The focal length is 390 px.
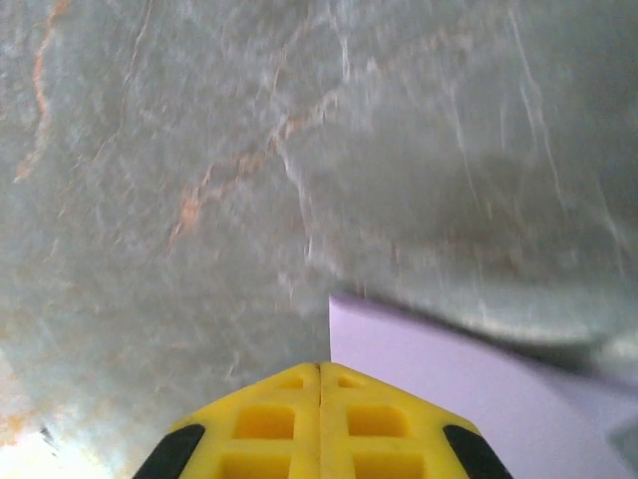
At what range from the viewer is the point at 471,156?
9.2cm

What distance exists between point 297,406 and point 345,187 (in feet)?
0.21

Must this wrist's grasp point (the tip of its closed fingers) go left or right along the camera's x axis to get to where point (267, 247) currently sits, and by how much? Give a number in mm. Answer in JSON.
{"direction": "left", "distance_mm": 21}

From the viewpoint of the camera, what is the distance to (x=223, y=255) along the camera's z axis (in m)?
0.16

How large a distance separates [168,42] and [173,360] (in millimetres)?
174

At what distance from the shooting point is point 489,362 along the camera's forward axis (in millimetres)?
109

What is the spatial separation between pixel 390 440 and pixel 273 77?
9.8 cm

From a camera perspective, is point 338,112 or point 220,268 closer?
point 338,112

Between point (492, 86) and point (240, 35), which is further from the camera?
point (240, 35)

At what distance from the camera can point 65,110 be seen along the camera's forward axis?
18.9 centimetres

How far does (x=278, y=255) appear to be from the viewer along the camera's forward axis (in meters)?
0.14

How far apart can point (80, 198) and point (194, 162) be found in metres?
0.11

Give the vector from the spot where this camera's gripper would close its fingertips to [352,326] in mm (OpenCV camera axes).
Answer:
(10, -4, 39)

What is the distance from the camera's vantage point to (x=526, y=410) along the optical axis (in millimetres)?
108

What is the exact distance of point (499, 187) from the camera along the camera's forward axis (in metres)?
0.09

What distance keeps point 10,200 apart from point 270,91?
271 mm

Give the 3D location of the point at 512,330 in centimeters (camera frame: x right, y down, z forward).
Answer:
(5.0, 2.5, 10.2)

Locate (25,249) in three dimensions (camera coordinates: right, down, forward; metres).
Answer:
(-0.237, 0.011, 0.308)

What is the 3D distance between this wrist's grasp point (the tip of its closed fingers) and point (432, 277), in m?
0.04

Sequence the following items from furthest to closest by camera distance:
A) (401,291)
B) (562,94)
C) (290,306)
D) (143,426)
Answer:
1. (143,426)
2. (290,306)
3. (401,291)
4. (562,94)

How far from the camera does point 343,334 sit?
0.448ft

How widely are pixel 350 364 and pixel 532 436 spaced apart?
0.06m

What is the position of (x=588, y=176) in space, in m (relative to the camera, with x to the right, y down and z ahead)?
(0.055, -0.012, 0.080)

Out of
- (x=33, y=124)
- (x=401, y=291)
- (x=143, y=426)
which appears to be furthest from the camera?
(x=143, y=426)

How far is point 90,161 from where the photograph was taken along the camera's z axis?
19.4 cm

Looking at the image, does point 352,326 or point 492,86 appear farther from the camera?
point 352,326

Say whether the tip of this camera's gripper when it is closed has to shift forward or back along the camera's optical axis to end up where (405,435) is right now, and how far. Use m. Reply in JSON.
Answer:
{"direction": "back", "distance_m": 0.025}
